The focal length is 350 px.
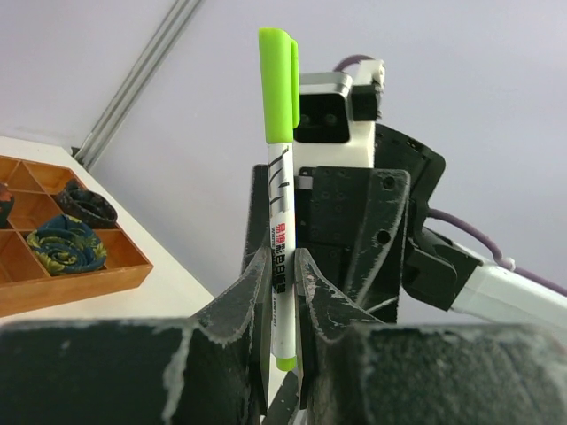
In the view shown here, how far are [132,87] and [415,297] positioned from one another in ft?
2.524

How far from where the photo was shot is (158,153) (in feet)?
2.618

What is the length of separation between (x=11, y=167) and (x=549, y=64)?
35.86 inches

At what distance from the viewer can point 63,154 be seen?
0.751 meters

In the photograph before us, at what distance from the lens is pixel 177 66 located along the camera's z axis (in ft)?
2.558

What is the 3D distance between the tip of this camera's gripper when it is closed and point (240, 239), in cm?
61.4

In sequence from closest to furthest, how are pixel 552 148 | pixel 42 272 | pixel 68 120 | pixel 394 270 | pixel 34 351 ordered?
1. pixel 34 351
2. pixel 394 270
3. pixel 42 272
4. pixel 552 148
5. pixel 68 120

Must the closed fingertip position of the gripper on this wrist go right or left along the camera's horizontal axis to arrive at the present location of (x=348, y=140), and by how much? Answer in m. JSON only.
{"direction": "right", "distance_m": 0.041}

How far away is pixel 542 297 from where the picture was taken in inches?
12.90

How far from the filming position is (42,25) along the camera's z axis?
57.6cm

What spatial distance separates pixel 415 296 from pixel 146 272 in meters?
0.420

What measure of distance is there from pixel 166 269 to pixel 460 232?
21.38 inches

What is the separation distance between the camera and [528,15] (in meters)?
0.606

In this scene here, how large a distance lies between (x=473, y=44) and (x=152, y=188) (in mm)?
725

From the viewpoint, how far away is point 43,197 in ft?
1.674

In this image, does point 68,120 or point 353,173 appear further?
point 68,120

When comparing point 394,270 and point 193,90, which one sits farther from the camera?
point 193,90

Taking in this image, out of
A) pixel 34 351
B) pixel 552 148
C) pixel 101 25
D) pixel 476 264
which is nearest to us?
pixel 34 351

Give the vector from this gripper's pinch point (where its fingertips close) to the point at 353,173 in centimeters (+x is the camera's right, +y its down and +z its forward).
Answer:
(4.2, -4.3, 6.4)

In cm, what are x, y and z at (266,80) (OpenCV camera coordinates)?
(-0.8, -4.9, 12.8)

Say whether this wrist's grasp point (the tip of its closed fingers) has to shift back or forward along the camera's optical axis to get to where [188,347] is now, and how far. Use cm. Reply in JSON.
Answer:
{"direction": "back", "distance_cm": 11.5}

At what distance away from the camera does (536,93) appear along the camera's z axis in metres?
0.606

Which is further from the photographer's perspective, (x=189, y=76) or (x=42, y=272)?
(x=189, y=76)

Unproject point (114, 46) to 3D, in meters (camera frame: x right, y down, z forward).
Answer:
(-0.361, -0.343, 0.709)

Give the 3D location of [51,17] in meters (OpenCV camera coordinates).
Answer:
(-0.402, -0.330, 0.580)

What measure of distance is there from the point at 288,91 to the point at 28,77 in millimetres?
706

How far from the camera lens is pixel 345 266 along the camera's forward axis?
215 mm
